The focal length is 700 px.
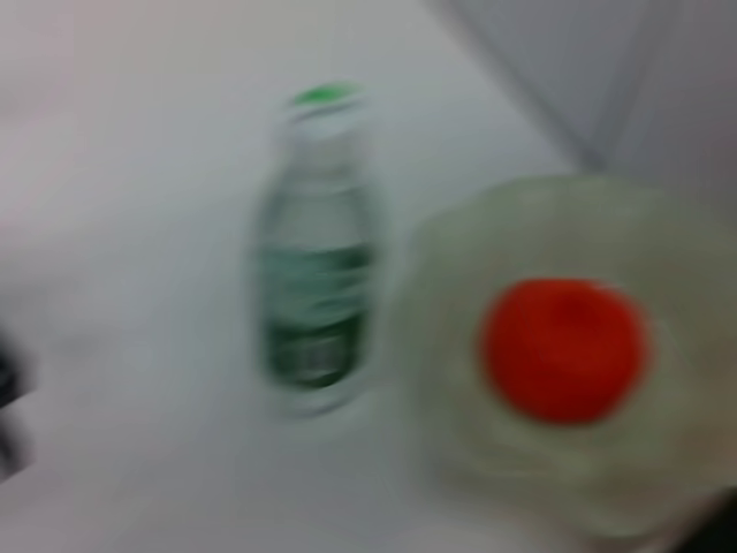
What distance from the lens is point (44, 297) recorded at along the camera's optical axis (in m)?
0.421

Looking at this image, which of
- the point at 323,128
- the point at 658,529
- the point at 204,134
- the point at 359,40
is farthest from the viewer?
the point at 359,40

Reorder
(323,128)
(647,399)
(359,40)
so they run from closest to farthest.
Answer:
(323,128) < (647,399) < (359,40)

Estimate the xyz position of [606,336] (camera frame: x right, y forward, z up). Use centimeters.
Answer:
(11.7, 35.7, -3.0)

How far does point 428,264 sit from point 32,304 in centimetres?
23.6

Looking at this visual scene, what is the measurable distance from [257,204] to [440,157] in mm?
142

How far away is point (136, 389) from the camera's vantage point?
0.386 meters

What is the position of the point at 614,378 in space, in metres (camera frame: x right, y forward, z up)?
(0.121, 0.359, -0.051)

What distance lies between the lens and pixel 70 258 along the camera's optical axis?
440mm

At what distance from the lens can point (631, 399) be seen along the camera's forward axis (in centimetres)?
39.4

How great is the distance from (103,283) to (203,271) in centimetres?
5.9

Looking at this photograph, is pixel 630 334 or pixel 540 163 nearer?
pixel 630 334

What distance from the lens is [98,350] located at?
400 millimetres

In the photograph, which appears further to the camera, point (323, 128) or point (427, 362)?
point (427, 362)

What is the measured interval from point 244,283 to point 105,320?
0.273 feet

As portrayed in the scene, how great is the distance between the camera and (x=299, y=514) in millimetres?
348

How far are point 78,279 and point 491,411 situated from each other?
0.260 m

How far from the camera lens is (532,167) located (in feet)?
1.702

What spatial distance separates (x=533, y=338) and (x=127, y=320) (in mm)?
234

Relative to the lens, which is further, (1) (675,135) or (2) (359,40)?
(2) (359,40)

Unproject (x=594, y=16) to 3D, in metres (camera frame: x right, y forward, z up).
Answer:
(0.145, 0.466, 0.173)

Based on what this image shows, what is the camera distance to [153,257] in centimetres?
44.5

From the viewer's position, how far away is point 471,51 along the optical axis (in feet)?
1.987
